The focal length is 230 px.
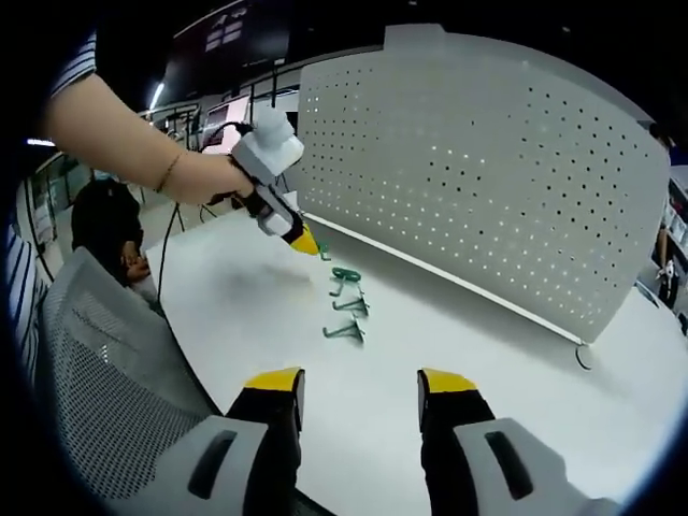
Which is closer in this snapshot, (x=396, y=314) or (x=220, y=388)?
(x=220, y=388)

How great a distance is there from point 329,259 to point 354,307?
0.120m

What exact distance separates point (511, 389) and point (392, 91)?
45.3cm

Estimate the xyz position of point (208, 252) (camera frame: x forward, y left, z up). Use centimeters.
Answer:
(38.3, 29.7, 2.3)

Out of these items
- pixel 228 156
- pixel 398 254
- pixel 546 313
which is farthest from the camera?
pixel 398 254

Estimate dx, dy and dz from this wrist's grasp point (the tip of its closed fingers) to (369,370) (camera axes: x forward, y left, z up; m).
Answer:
(0.095, -0.002, -0.058)

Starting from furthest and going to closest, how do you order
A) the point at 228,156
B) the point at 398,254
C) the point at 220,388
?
1. the point at 398,254
2. the point at 228,156
3. the point at 220,388

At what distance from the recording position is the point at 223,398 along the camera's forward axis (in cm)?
17.0

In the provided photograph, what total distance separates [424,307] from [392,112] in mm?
309

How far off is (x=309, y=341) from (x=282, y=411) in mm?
189

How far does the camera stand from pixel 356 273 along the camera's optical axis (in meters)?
0.335

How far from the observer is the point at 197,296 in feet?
0.926

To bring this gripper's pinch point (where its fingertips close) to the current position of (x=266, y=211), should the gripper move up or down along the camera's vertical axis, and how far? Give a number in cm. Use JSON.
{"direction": "up", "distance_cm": 11.6}

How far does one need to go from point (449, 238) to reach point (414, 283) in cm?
9.3

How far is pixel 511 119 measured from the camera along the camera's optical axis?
203 millimetres

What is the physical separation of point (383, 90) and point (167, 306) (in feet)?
1.591

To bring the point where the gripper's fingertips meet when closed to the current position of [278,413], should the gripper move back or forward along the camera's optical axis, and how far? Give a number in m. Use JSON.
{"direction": "back", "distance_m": 0.064}

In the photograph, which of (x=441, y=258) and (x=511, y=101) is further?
(x=441, y=258)

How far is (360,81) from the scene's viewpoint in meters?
0.303

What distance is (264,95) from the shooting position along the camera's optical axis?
3835mm

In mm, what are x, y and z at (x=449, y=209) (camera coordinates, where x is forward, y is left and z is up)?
(321, -142, 84)

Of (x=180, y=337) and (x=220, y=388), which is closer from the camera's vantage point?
(x=220, y=388)

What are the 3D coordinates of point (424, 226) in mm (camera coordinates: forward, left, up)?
(362, -111, 62)

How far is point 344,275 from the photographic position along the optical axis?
0.341m

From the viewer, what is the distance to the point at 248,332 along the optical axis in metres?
0.246

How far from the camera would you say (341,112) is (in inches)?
14.09

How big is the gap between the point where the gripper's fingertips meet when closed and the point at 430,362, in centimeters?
14.0
